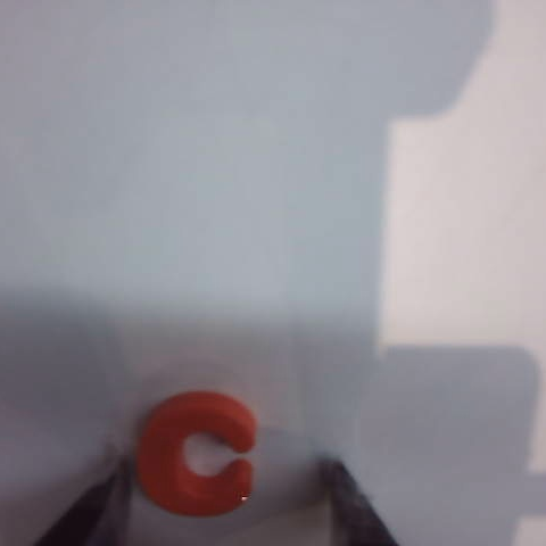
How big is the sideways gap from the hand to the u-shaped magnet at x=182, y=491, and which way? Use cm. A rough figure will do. left by 1cm
